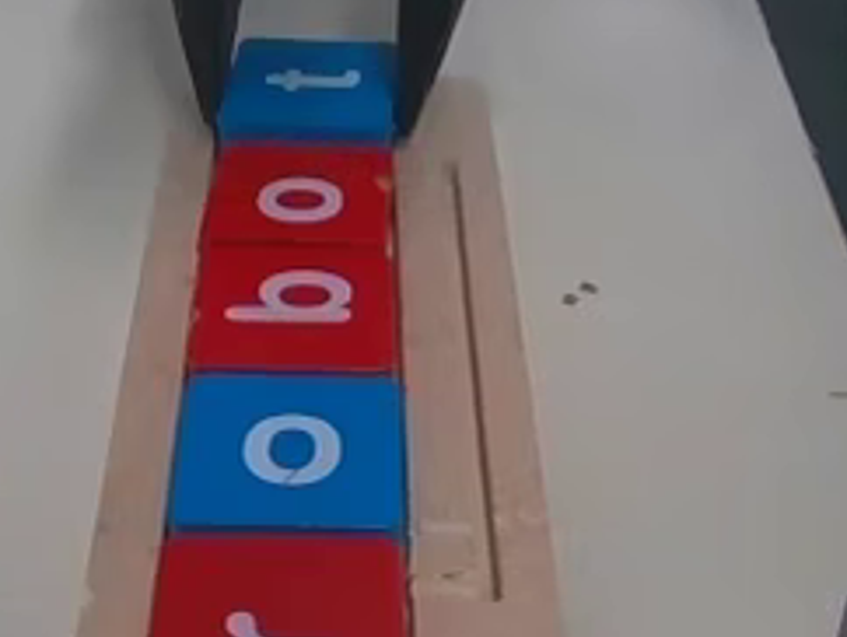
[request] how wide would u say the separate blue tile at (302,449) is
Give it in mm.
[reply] 31 millimeters
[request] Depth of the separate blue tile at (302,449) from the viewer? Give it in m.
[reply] 0.19 meters
